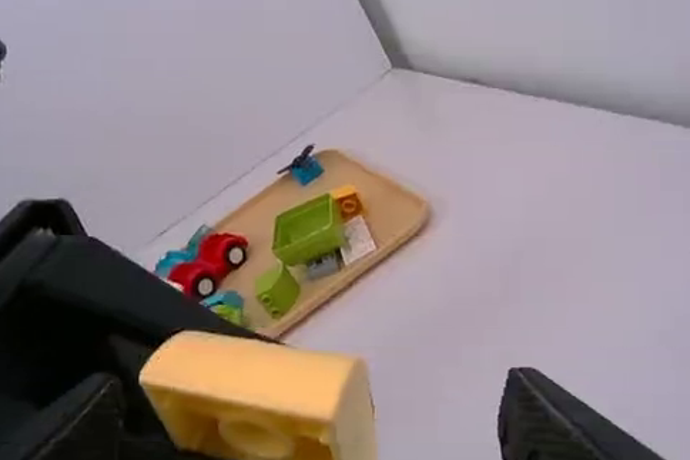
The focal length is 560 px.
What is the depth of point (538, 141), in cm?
52.6
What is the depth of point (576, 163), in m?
0.47
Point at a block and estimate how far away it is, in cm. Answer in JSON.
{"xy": [260, 378], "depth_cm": 8.6}
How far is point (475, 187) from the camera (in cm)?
52.0
